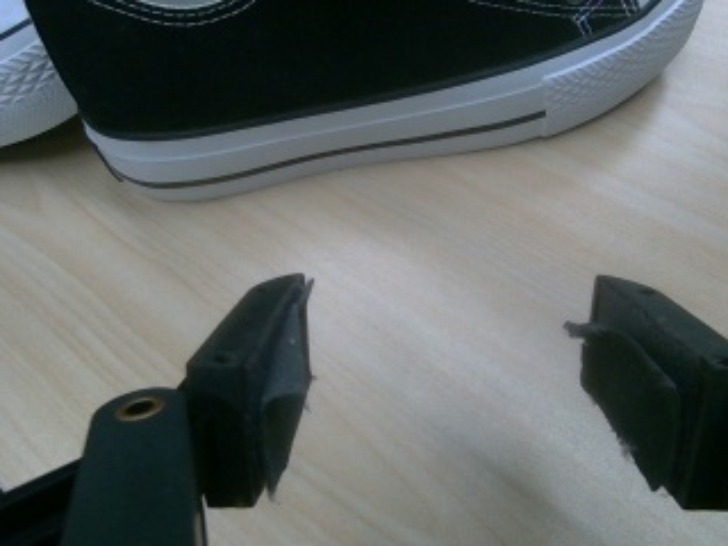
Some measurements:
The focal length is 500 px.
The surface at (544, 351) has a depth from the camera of 14.6cm.
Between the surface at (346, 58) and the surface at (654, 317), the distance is 12.8cm.
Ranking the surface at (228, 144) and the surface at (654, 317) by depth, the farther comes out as the surface at (228, 144).
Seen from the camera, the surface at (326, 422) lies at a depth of 14.4cm.
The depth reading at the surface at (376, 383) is 14.8cm.
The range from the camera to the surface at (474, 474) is 13.1cm.
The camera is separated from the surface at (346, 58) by 16.4cm.
